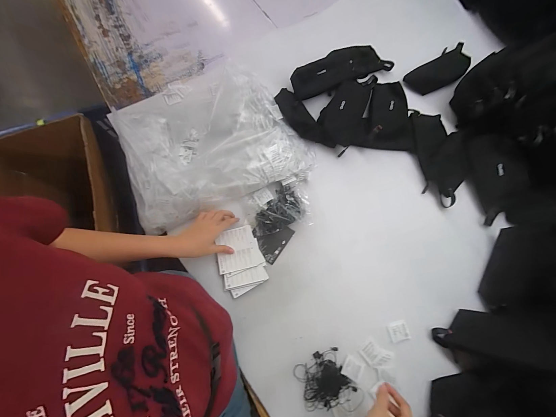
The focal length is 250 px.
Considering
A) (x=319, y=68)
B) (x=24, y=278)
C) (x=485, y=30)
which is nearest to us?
(x=24, y=278)

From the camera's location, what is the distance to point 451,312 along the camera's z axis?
1.762 ft

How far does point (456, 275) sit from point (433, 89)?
52.7 cm

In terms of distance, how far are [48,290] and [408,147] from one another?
0.731m

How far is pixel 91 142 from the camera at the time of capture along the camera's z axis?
101.3 centimetres

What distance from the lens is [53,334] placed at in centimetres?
18.7

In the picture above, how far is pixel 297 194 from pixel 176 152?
32.1 cm

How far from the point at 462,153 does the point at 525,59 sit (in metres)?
0.244

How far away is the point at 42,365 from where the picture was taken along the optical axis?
17.4 centimetres

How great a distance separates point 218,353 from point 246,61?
0.936m

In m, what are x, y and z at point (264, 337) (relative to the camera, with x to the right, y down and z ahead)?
(-0.029, 0.281, 0.537)

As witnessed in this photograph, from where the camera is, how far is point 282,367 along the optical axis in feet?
1.695

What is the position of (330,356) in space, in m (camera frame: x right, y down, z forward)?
(0.112, 0.314, 0.525)

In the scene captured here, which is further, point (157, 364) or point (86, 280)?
point (157, 364)

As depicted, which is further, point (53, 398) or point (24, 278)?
point (24, 278)

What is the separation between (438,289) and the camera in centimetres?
56.4

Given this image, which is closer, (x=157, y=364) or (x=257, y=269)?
(x=157, y=364)

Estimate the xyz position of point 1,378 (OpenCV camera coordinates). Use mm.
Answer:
(-174, 107, 156)

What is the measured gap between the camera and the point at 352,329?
0.543m

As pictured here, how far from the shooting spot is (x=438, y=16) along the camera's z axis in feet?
2.727

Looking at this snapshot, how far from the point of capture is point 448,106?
0.705 m

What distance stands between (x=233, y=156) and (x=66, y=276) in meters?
0.439

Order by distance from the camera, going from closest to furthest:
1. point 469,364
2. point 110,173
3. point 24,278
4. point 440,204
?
point 24,278
point 469,364
point 440,204
point 110,173
